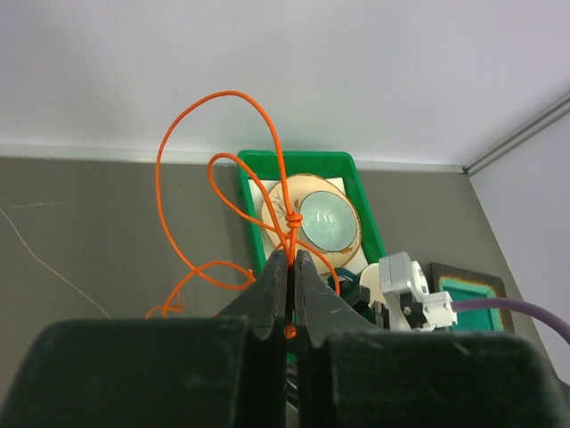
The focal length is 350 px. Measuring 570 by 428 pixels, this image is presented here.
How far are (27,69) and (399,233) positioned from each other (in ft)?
2.300

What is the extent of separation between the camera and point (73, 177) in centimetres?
55.5

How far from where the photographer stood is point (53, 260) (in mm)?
494

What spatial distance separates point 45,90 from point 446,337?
598mm

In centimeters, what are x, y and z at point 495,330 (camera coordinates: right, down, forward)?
(2.0, 1.1, 3.3)

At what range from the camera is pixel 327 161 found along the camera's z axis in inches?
27.89

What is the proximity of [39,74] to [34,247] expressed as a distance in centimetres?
23.8

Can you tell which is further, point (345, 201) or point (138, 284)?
point (345, 201)

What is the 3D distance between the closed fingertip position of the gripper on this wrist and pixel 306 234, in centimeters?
42.3

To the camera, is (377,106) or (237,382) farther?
(377,106)

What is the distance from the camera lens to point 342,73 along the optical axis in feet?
1.852

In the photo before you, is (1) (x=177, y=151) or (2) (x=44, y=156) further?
(1) (x=177, y=151)

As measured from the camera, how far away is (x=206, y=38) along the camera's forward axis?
45.8cm

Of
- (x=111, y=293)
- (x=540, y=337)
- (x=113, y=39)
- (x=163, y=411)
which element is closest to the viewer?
(x=163, y=411)

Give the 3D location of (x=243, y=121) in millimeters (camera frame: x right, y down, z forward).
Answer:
(-82, -166, 622)

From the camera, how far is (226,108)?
583mm

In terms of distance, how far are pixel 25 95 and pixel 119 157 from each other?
15.6cm

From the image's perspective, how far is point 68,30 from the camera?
411 mm

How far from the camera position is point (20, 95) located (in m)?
0.478

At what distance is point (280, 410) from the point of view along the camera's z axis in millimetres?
73

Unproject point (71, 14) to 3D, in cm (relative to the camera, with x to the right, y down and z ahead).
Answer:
(-25.0, -22.9, 39.5)

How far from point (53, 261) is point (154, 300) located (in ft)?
0.496

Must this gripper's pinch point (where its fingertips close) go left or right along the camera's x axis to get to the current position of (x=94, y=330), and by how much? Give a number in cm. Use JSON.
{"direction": "left", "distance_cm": 2.0}

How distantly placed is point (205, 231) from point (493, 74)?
1.982ft

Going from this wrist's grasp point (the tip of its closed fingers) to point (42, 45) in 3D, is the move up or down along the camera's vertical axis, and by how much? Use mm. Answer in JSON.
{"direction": "up", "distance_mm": 226}

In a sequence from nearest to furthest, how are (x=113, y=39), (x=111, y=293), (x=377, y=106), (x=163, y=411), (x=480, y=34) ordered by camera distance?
(x=163, y=411)
(x=113, y=39)
(x=111, y=293)
(x=480, y=34)
(x=377, y=106)

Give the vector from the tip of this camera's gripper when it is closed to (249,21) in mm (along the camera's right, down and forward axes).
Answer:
(-53, -269, 300)
